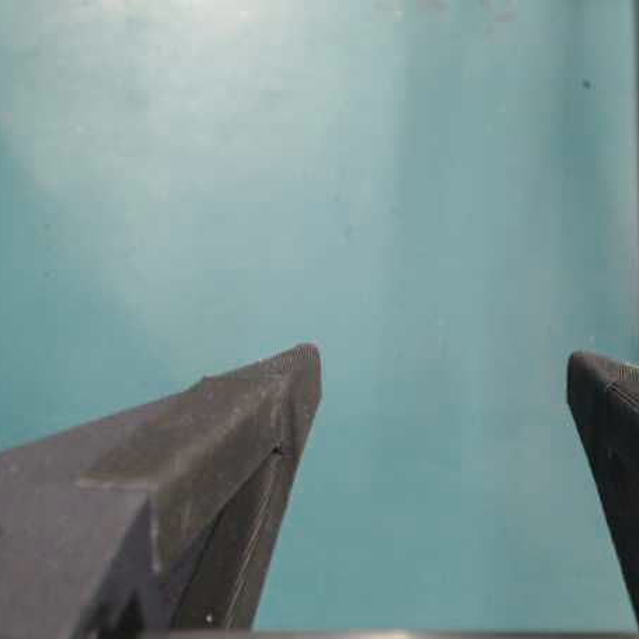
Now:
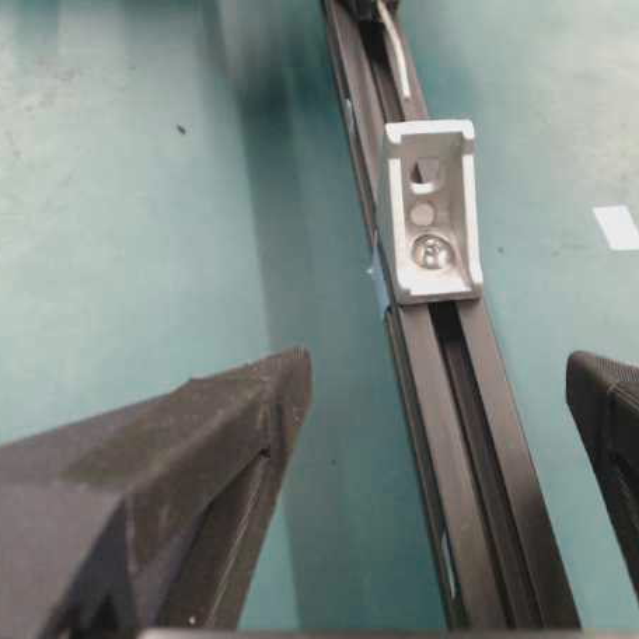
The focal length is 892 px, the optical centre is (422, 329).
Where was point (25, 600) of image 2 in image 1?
on the gripper
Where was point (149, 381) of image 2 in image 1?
[557, 286]
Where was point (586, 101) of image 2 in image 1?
out of view
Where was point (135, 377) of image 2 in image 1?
[547, 281]
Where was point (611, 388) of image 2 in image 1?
on the gripper
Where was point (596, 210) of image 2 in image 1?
out of view
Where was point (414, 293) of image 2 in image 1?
out of view
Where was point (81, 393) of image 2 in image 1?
[511, 283]
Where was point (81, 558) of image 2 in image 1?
on the gripper
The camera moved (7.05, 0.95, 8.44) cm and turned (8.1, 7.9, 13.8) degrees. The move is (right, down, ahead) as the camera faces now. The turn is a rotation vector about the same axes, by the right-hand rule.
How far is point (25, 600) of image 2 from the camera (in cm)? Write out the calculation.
Same point in image 1: it moves with the camera, so can't triangulate
Depth ≈ 8.7 cm
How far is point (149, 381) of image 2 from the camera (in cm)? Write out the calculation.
Same point in image 1: (557, 286)
Lens distortion: small
Corrected for the turn = (557, 286) rotated by (-8.1, -7.9, -13.8) degrees = (435, 395)
Disparity in x = 435 - 149 = 286 px
Pixels from centre = 435 - 422 = 13 px
Depth = (focal length · move right - pixels from centre · move ahead) / disparity = (892 · 7.05 - 13 · 8.44) / 286 = (6288.6 - 109.72) / 286 = 6178.88 / 286 = 21.6 cm
